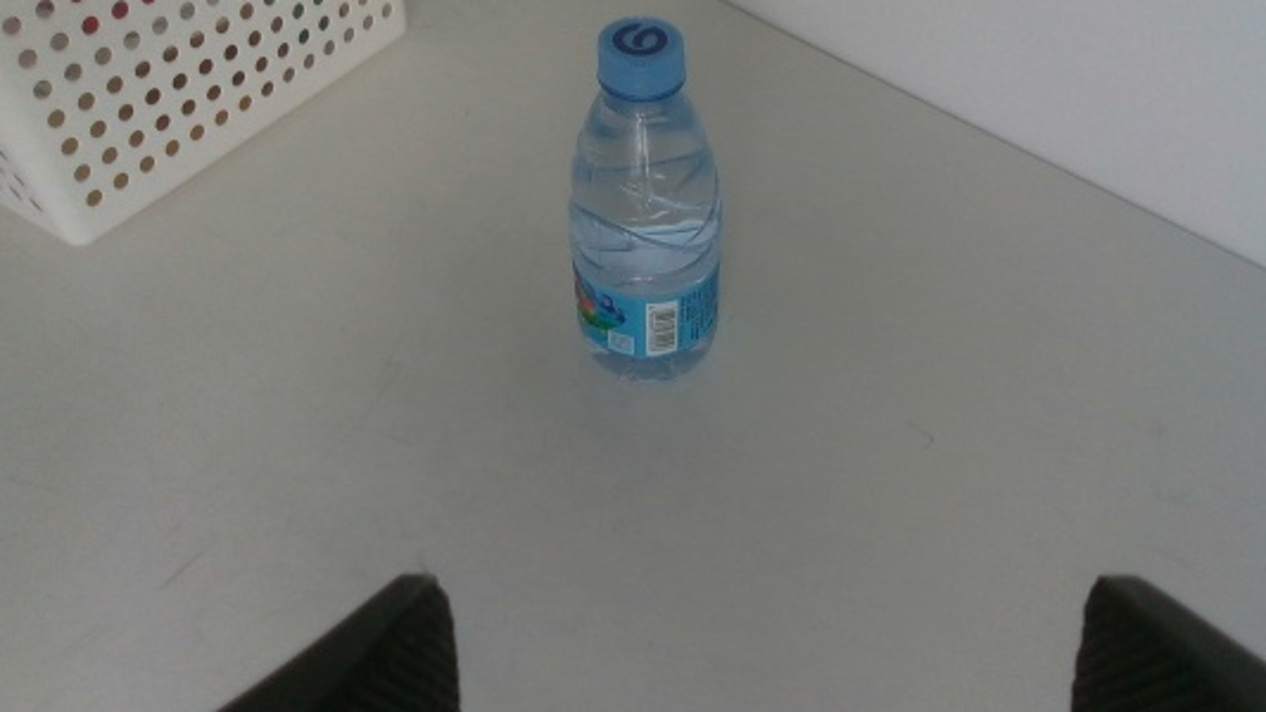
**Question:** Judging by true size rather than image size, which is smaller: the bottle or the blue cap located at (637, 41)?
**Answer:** the blue cap

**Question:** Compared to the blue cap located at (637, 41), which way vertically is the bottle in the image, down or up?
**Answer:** down

